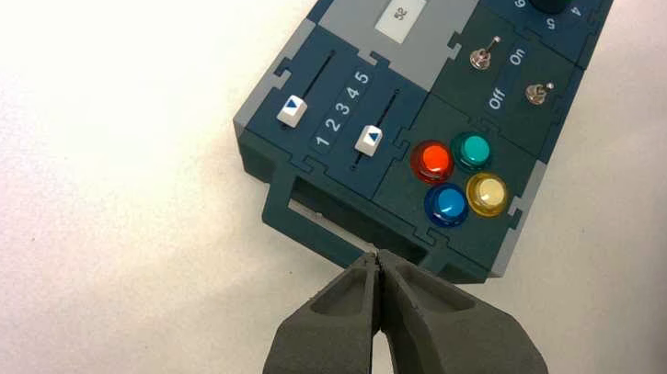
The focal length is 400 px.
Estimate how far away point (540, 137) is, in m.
0.318
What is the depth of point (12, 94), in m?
0.330
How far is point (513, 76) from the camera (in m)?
0.325
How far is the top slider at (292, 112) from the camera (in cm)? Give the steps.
Physical size ~ 2.0 cm
Opposite edges: (285, 123), (301, 98)
Apparent size = sqrt((301 - 285)**2 + (123 - 98)**2) = 30 px
Distance = focal length * physical size / apparent size = 400 * 2.0 / 30 = 26.7 cm
